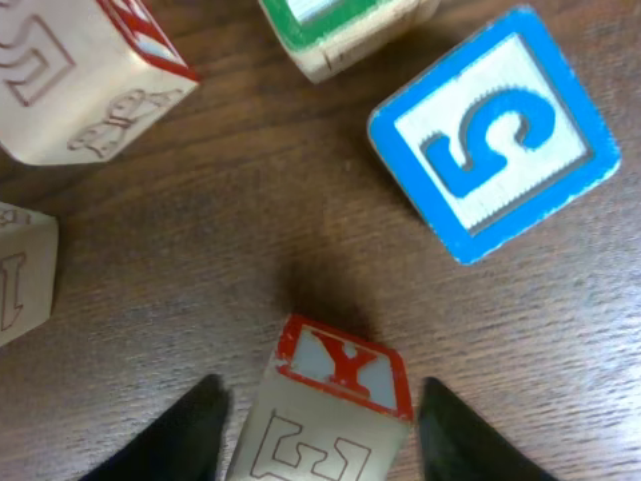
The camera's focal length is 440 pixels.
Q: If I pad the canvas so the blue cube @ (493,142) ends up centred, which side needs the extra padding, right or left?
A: Right.
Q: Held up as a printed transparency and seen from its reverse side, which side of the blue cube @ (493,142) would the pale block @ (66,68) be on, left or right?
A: Right.
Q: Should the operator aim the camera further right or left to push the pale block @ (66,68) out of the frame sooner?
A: Right.
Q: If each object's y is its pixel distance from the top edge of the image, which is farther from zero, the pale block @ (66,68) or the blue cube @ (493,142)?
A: The blue cube.
